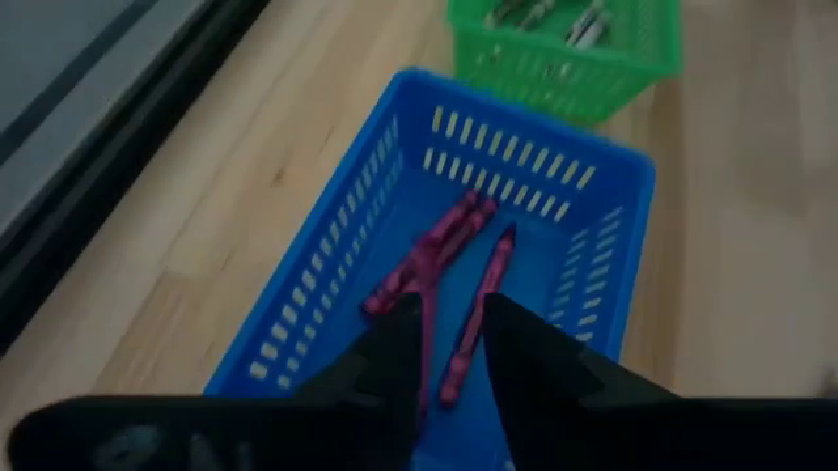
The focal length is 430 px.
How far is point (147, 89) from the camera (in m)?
0.21
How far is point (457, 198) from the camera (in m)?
0.21
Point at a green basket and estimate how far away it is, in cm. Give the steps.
Position in the image: (564, 52)
Edges: (455, 63), (681, 63)
Apparent size = 681 - 455 = 226 px
Real size ~ 10.5 cm
Distance = focal length * real size / apparent size = 430 * 10.5 / 226 = 20.0 cm
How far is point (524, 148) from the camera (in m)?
0.18
